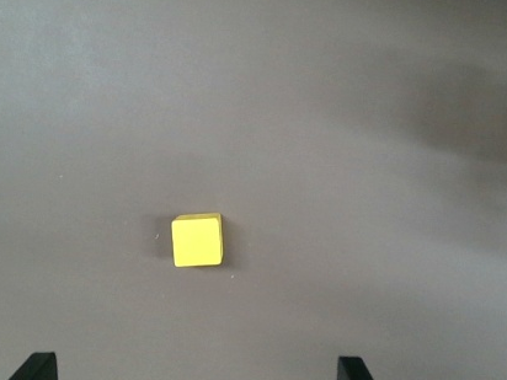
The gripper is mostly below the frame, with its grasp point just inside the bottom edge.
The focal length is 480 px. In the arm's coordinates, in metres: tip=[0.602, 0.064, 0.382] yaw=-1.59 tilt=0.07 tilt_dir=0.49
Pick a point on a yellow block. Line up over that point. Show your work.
Yellow block: pixel (196, 230)
Where the gripper would land: (232, 228)
Error right in the picture ≈ -0.037 m
Error up in the picture ≈ 0.003 m
Picture right, in the arm's axes = (cos(yaw), sin(yaw)) = (cos(-1.59), sin(-1.59)) = (-0.019, -1.000)
Picture up, in the arm's axes = (-sin(yaw), cos(yaw)) = (1.000, -0.019)
Move = error right × picture right + error up × picture up = -0.037 × (-0.019, -1.000) + 0.003 × (1.000, -0.019) = (0.004, 0.037) m
Target = tip + move = (0.602, 0.064) + (0.004, 0.037) = (0.606, 0.101) m
Length of the move = √(0.004² + 0.037²) = 0.037 m
Lined up before the move (within 0.02 m)? 0.037 ≥ 0.02, so no
